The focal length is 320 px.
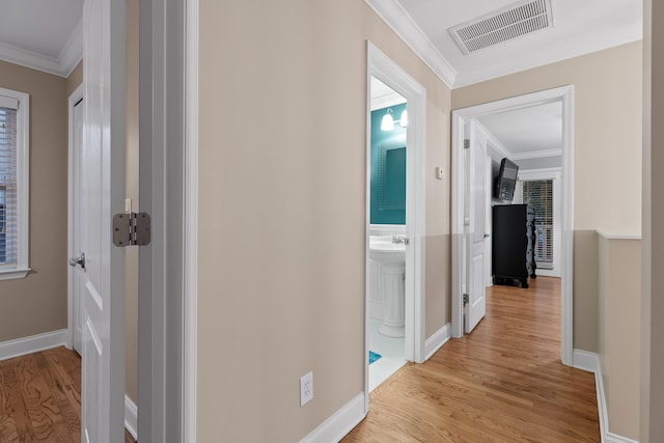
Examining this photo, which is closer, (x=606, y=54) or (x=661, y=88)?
(x=661, y=88)

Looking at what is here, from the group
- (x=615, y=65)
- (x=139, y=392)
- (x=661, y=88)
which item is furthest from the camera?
(x=615, y=65)

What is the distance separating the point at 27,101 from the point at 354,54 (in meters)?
2.80

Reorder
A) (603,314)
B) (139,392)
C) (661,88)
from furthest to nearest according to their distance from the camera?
(603,314), (139,392), (661,88)

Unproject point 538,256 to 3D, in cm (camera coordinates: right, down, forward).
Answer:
(432, 74, 664)

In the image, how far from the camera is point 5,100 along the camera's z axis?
2547mm

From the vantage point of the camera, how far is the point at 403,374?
2311mm

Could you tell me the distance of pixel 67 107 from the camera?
2830 mm

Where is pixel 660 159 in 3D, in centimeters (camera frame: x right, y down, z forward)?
(73, -14, 71)

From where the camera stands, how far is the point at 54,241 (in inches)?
110

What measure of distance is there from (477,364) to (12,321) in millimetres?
3757

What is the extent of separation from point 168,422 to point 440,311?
2385 mm

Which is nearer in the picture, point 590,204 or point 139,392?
point 139,392

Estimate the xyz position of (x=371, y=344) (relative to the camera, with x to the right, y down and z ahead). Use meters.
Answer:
(0.36, 1.10, 2.84)

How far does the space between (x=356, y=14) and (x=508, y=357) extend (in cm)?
273

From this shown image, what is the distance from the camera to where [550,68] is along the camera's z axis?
8.32ft

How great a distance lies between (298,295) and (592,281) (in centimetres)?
230

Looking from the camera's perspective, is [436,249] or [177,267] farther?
[436,249]

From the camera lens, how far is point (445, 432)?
168cm

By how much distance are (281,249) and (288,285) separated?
16 centimetres

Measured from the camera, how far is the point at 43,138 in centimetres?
273

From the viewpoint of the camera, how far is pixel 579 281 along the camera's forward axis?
2412 mm

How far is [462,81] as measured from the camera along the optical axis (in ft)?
9.75
